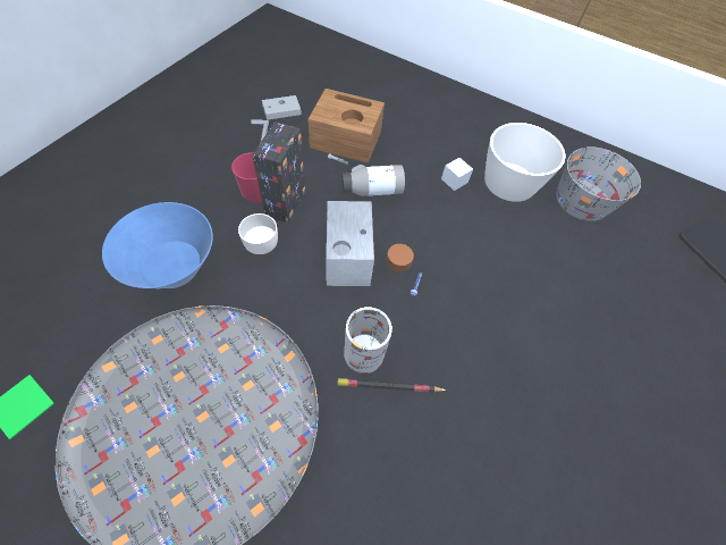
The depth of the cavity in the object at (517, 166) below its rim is 7.0 cm.
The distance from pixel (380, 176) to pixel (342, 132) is 10.4 cm.
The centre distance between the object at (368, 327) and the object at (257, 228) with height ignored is 22.7 cm.
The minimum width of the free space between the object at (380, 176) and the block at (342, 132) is 4.0 cm.
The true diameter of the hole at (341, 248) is 2.3 cm.
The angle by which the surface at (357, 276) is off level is 90°.
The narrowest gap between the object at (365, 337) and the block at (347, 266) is 7.4 cm.
